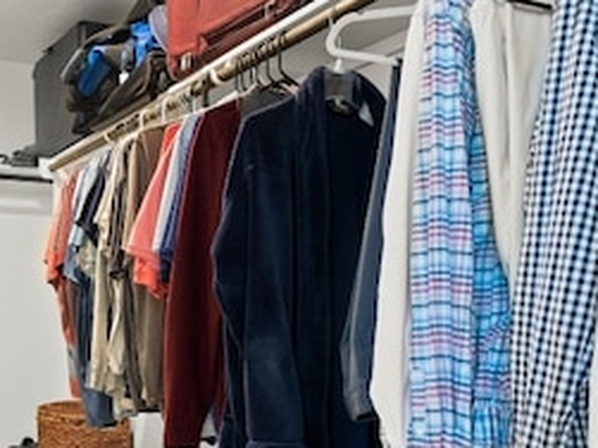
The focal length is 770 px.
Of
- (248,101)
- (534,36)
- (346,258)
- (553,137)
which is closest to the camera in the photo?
(553,137)

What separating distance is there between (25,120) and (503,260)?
3.46 meters

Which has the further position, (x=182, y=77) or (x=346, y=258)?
(x=182, y=77)

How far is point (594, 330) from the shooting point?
34.6 inches

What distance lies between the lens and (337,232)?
55.5 inches

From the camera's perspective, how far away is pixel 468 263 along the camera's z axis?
1062mm

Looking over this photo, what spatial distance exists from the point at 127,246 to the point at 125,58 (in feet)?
3.43

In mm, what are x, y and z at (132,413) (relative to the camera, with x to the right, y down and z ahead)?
(-447, 507, 1982)

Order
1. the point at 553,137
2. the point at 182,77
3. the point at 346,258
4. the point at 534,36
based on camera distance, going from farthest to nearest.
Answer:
the point at 182,77, the point at 346,258, the point at 534,36, the point at 553,137

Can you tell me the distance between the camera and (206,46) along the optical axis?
207 centimetres

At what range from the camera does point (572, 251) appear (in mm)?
902

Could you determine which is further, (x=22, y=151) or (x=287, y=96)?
(x=22, y=151)

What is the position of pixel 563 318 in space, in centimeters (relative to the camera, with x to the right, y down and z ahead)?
(29, 11, 89)

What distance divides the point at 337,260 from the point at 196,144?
467 millimetres

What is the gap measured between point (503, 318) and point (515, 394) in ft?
0.53

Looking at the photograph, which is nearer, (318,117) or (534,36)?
(534,36)

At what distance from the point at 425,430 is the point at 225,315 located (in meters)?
0.43

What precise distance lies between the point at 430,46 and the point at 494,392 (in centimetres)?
48

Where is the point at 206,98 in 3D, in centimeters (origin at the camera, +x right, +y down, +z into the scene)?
(-26, -34, 217)

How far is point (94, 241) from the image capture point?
222 cm

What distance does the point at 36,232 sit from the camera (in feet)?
13.1

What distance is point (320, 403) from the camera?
1.33 metres

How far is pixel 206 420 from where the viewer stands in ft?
5.35
